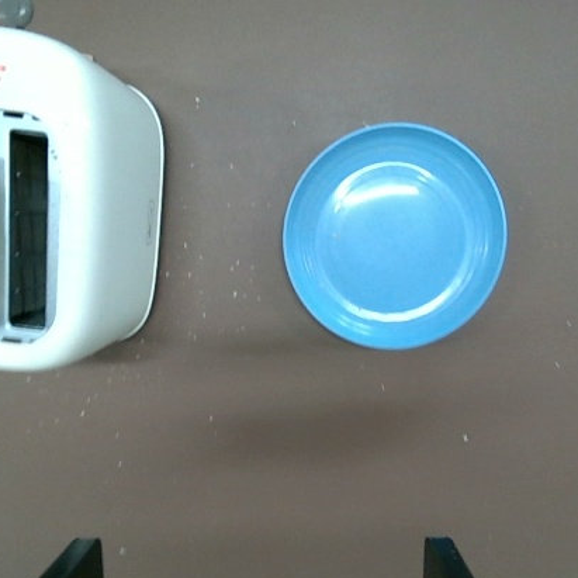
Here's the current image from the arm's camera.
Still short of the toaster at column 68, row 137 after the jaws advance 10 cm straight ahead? Yes.
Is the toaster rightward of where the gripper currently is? No.
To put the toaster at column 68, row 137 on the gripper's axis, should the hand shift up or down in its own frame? Up.
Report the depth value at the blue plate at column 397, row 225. 49.9 cm.
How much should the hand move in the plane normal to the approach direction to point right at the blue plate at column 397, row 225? Right 9.9 cm and up 14.0 cm.
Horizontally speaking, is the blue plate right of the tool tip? Yes.
